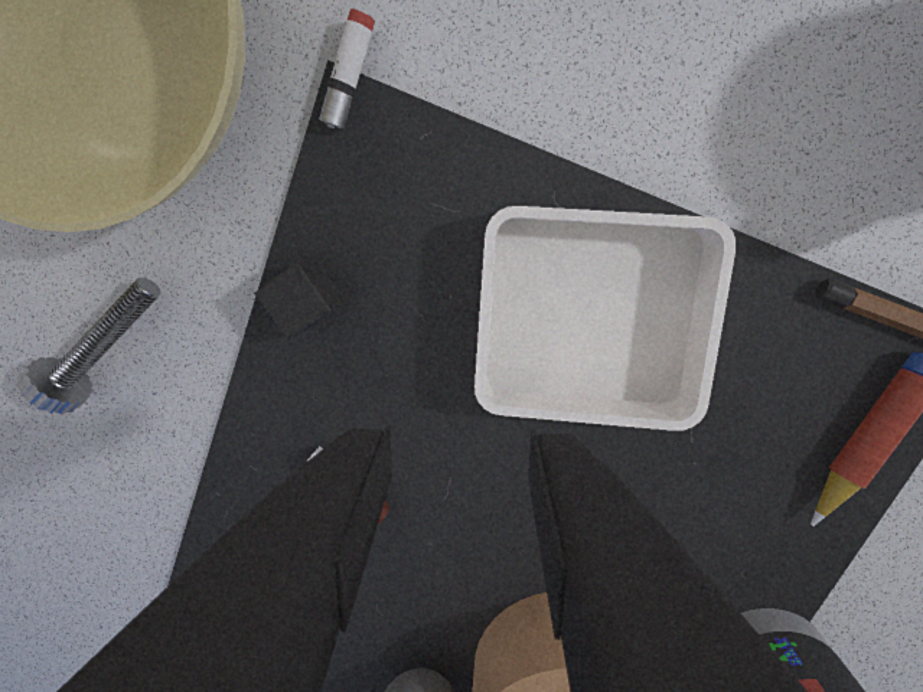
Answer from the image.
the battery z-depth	20.9 centimeters.
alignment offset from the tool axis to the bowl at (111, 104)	16.0 centimeters to the left and 8.2 centimeters up.
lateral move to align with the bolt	19.1 centimeters to the left.
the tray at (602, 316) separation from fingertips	14.9 centimeters.
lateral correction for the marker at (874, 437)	Right.
